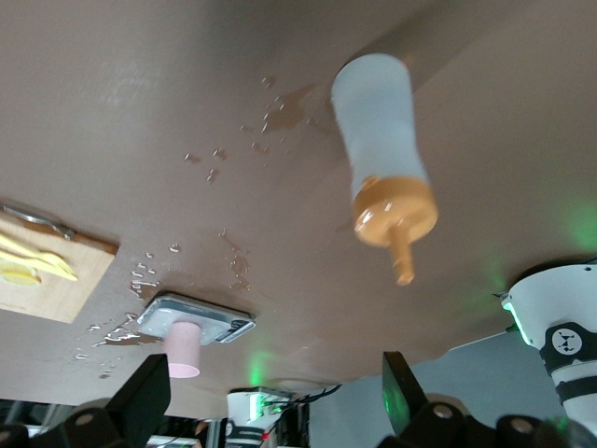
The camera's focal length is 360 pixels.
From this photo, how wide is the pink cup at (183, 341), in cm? My estimate is 6.1cm.
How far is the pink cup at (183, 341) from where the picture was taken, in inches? The pink cup at (183, 341) sits about 25.5in away.
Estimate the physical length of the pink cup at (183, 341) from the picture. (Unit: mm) It's about 95mm long.
